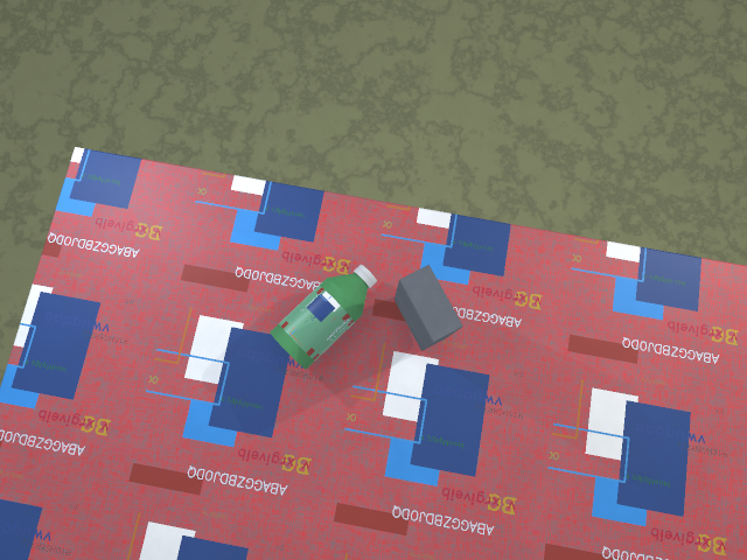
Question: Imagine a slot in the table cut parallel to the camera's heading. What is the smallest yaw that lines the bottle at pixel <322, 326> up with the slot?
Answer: 44°.

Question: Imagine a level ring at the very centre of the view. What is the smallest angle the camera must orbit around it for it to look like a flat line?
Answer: 79°.

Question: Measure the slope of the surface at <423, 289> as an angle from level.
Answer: 0°.

